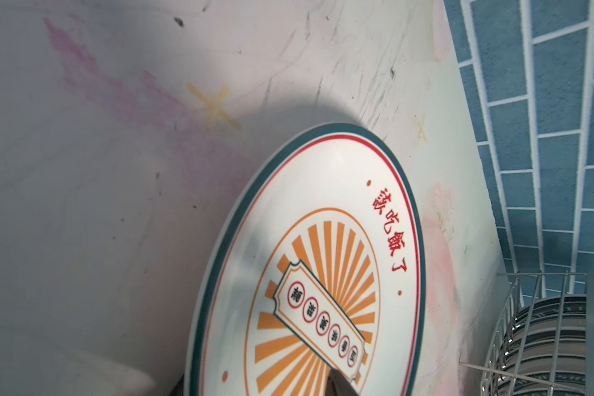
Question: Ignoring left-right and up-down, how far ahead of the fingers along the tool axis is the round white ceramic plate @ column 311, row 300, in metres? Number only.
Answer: 0.040

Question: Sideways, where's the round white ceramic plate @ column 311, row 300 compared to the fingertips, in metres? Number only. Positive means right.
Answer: 0.026

